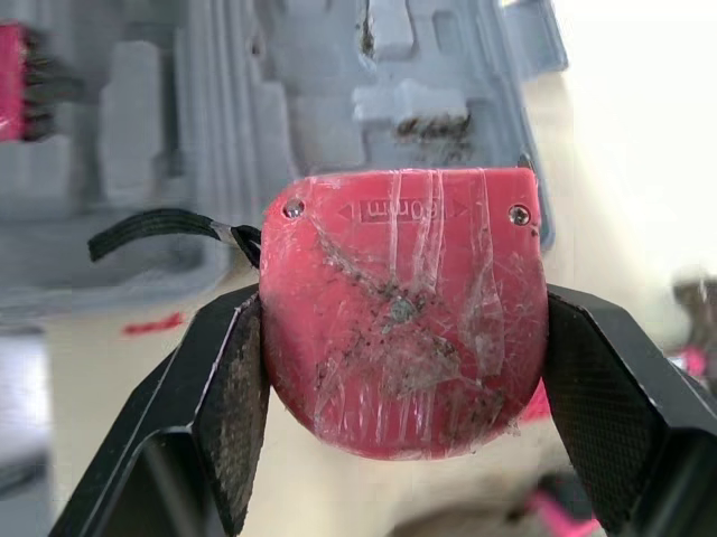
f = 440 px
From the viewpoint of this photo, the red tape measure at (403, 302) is 8.4 cm away.
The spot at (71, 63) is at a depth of 16.4 cm.
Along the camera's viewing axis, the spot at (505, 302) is 8.5 cm out.
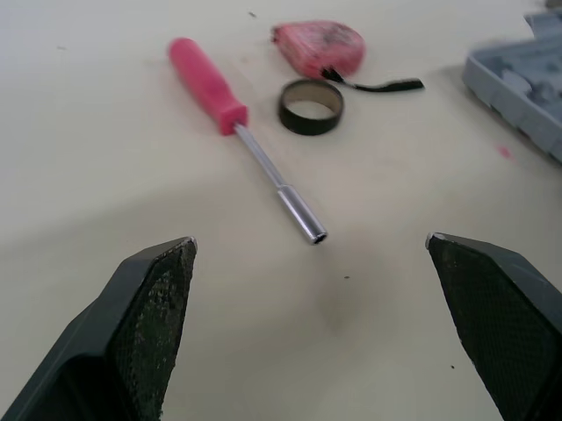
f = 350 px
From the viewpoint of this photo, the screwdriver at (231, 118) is 19.8 cm away.
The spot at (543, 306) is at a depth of 6.1 cm.
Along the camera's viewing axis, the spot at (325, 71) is 23.8 cm out.
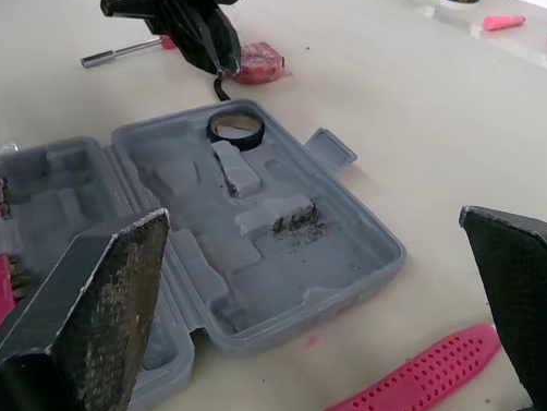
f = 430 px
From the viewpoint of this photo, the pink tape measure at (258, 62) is 41.6 cm away.
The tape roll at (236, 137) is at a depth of 32.4 cm.
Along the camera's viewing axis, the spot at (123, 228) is 7.9 cm out.
